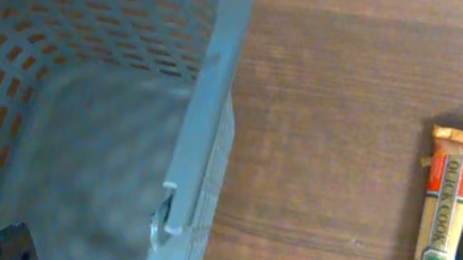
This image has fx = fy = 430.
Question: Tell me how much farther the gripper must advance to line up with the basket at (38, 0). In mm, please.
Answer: 301 millimeters.

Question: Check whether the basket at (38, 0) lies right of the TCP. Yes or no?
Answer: No.

